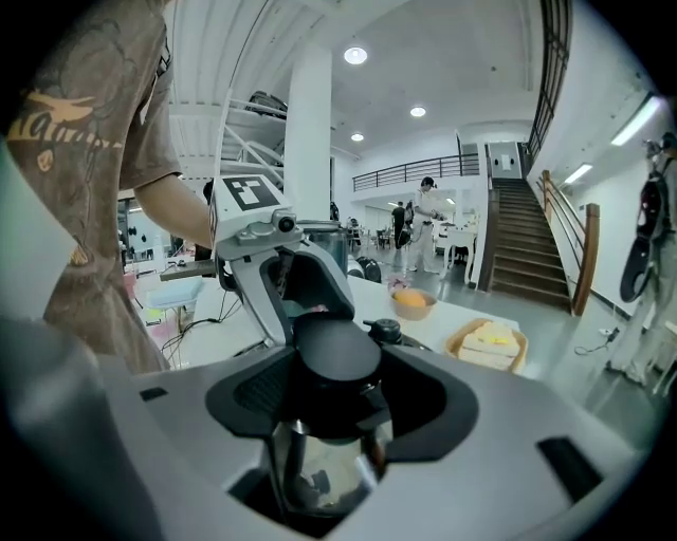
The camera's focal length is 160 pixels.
Comparing point <402, 319> with point <439, 162>, the object at greater depth is point <439, 162>.
The distance from the camera to point <457, 224> is 4.80 meters.
Checking point <337, 129> against point <450, 343>, the one with less depth is point <450, 343>.
Looking through the camera, point <430, 174> is about 5.16 meters away.
Point <297, 336> appears at a camera distance of 0.11 meters.
Point <297, 336> and point <337, 129> sit about 7.72 meters from each other.
